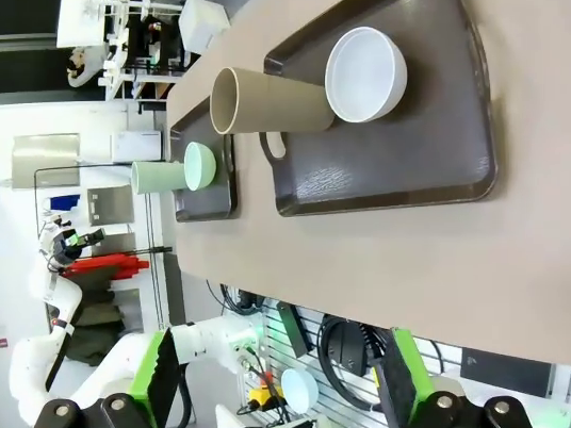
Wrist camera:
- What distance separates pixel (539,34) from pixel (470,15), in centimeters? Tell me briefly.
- Measured point to point, pixel (539,34) and pixel (470,15) are 8.6 cm apart.
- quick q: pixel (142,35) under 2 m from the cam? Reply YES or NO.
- NO
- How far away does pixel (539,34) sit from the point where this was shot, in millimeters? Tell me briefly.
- The distance from the camera to pixel (539,34) is 289 mm.
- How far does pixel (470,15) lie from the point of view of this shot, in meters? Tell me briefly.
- The range from the camera to pixel (470,15) is 0.349 m.
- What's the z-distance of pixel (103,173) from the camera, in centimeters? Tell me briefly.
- Seen from the camera, pixel (103,173) lies at a depth of 408.4 cm.
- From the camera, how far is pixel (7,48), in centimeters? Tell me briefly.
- Pixel (7,48) has a depth from the camera of 342.1 cm.
